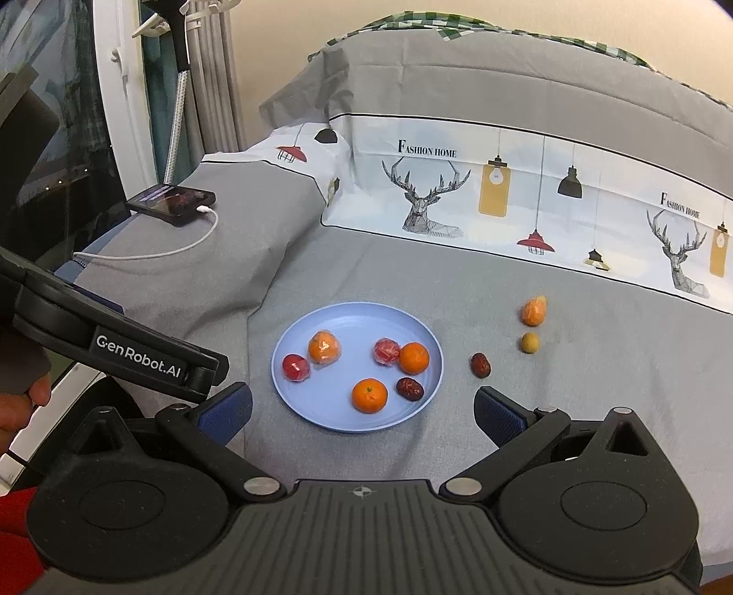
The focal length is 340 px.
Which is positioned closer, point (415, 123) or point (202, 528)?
point (202, 528)

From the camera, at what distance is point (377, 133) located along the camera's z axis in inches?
27.49

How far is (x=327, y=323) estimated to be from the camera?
0.461 m

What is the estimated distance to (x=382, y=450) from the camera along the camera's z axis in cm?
32.8

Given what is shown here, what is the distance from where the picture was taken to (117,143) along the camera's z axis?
0.825m

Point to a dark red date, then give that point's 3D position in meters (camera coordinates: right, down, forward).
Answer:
[480,365], at (0.139, 0.069, 0.394)

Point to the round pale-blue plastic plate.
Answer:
[293, 398]

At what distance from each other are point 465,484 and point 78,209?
2.083 metres

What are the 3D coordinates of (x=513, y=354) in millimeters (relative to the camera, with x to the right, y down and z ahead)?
(196, 62, 422)

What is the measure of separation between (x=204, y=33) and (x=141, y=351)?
3.319 ft

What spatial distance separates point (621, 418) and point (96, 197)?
2133 millimetres

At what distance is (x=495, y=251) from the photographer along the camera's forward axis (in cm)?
61.6

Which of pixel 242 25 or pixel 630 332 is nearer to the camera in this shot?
pixel 630 332

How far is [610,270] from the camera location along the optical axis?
554 mm

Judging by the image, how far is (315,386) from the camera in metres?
0.387

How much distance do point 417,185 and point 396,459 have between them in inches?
23.24

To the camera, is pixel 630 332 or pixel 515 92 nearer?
pixel 630 332

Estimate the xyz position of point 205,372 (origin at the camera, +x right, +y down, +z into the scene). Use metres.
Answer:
(-0.061, 0.025, 0.120)

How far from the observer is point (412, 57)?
1.981 ft
